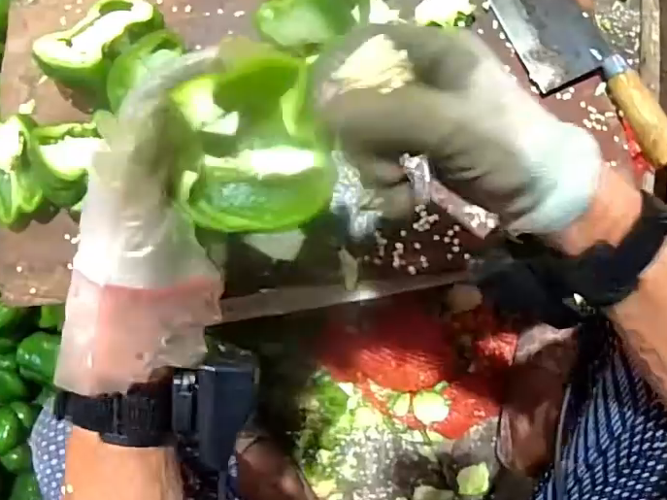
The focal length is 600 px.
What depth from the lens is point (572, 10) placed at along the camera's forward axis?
0.448 meters

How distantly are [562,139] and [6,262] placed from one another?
424 millimetres

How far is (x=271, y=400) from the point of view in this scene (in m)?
0.682

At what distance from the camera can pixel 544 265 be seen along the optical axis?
0.280 m

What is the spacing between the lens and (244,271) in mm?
444

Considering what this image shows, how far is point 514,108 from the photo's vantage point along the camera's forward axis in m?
0.231

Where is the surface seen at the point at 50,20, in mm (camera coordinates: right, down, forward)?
(-252, -202, 460)

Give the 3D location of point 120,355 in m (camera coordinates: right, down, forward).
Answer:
(-0.101, 0.051, 0.270)

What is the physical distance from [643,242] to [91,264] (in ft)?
0.833

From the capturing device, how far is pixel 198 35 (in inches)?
18.06

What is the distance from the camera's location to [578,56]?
0.442 m

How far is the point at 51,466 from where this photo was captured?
0.326 m

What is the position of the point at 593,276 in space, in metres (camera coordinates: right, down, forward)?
(0.122, 0.013, 0.263)

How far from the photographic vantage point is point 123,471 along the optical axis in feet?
0.943
